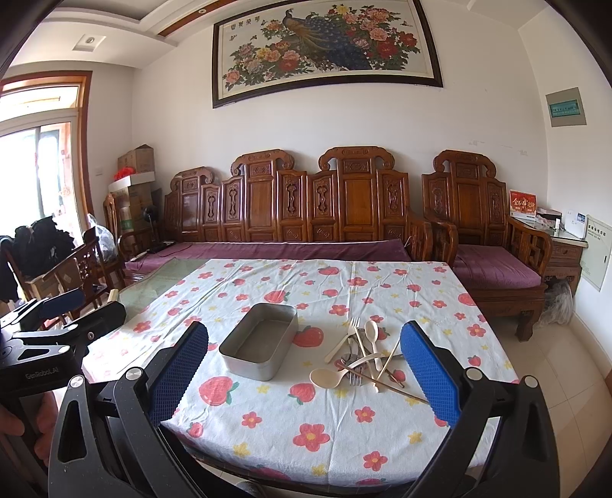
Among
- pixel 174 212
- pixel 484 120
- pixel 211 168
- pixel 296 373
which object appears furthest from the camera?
pixel 174 212

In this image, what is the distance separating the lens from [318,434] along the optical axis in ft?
0.994

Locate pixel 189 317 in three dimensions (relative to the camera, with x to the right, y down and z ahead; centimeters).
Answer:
(-35.2, 18.1, 64.5)

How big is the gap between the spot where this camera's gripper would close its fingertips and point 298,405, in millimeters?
327

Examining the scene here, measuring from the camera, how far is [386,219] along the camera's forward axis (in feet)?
4.871

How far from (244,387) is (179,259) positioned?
95.7 cm

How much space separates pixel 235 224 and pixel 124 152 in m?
1.691

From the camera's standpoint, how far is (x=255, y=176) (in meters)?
1.675

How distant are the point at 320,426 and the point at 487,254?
135.6 cm

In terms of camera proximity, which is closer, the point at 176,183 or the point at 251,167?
the point at 251,167

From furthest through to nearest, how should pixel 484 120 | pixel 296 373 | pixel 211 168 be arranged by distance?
pixel 211 168
pixel 484 120
pixel 296 373

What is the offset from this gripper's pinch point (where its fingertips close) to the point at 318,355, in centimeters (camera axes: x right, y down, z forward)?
(2.9, 17.5, 35.7)

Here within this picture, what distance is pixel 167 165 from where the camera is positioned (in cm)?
188.3

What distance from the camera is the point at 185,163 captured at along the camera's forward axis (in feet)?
6.008

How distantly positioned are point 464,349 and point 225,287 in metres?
0.772

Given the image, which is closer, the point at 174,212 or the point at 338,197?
the point at 338,197

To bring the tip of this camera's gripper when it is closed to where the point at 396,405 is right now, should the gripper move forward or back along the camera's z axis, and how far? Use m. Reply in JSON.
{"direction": "forward", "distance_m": 0.207}

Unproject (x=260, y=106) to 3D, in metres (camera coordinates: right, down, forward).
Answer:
(-0.342, -1.166, 1.520)

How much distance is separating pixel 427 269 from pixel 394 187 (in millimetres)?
813

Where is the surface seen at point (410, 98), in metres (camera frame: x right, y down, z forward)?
(0.739, -1.115, 1.245)

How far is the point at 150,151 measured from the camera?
183.4 cm

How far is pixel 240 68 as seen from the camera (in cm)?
140.7

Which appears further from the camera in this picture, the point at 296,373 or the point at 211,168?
the point at 211,168

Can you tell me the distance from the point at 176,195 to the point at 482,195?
8.243 ft

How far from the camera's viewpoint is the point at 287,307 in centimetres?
58.9

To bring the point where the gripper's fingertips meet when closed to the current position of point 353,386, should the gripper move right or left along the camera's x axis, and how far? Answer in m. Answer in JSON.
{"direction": "right", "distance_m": 0.091}

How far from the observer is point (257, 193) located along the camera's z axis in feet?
5.551
